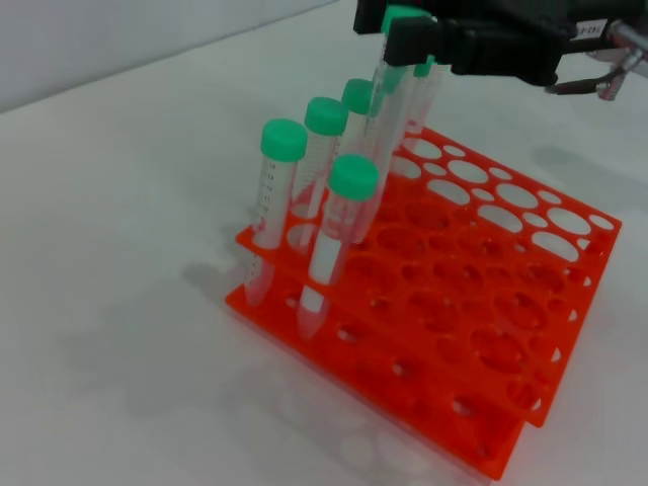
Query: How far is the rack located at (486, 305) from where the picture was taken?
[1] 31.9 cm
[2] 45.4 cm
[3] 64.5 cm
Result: 1
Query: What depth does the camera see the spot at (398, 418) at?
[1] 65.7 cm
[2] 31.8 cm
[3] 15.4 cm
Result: 2
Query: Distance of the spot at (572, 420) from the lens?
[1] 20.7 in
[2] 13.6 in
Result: 2
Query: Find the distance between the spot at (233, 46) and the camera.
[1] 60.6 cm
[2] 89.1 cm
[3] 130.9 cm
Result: 1
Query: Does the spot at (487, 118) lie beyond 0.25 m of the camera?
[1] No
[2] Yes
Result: 2
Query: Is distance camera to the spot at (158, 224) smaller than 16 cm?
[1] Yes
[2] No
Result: 2
